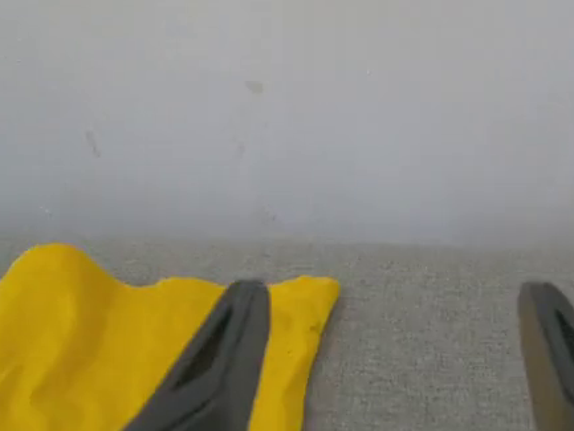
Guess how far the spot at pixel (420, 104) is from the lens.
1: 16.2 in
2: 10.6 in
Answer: 1
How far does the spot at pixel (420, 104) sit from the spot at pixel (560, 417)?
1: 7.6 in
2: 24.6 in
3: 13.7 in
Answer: 3
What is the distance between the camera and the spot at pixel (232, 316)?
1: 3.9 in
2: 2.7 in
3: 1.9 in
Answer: 1
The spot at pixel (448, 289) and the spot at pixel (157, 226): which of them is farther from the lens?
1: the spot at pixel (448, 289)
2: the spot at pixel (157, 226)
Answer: 2
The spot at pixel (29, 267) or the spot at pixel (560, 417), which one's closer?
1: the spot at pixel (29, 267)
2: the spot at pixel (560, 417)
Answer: 2
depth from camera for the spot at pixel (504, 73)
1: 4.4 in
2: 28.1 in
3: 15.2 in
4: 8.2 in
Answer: 3
